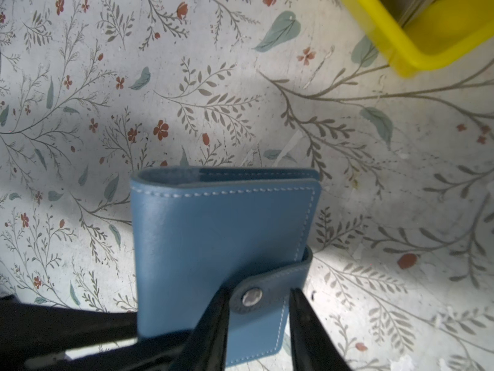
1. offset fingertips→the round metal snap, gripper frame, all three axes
Left by 4 mm, up by 6 mm and back by 2 mm
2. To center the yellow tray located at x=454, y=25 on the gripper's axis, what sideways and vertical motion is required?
Right by 100 mm and up by 108 mm
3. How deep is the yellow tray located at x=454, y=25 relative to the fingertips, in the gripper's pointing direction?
69 mm
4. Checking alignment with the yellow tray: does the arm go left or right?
Right
